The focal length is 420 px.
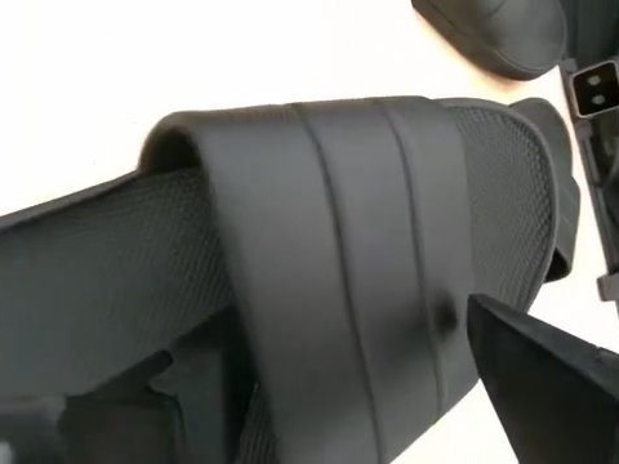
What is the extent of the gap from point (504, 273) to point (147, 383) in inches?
4.97

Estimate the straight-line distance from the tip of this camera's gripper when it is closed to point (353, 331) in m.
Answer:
0.019

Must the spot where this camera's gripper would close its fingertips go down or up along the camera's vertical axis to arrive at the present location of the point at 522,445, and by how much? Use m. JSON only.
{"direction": "down", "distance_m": 0.023}

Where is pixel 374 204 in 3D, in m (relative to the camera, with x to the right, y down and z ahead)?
(0.014, -0.006, 0.091)

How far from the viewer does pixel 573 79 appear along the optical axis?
391 millimetres

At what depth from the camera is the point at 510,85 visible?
0.373m

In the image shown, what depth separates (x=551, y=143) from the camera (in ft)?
1.167

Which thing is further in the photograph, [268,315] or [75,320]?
[75,320]

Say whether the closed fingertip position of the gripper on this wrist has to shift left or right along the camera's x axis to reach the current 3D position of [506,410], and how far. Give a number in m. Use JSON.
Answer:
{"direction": "right", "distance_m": 0.027}

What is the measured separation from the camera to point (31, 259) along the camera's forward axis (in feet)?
0.391

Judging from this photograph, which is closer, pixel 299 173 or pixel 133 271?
pixel 299 173

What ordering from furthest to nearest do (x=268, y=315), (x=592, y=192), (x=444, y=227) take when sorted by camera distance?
(x=592, y=192) > (x=444, y=227) > (x=268, y=315)

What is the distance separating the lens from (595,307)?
0.403 meters

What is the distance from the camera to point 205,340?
7.7 cm

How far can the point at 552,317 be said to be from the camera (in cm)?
38.3

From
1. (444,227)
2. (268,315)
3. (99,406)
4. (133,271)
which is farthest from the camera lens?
(133,271)

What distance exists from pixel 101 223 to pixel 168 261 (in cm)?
2.1

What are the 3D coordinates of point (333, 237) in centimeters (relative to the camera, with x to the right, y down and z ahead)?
(0.5, 0.1, 8.6)

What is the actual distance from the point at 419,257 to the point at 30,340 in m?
0.109

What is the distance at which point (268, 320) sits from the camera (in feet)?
0.265

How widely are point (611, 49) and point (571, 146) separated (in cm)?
44.4

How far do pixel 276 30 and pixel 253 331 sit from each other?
272 mm

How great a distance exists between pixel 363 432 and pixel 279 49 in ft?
0.891

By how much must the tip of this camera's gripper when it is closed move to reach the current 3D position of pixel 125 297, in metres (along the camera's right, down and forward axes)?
(-0.068, -0.001, 0.015)

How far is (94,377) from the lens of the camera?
0.121m

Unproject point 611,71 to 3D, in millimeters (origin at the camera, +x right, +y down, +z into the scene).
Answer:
(271, -144, 361)

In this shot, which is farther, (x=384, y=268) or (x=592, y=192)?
(x=592, y=192)
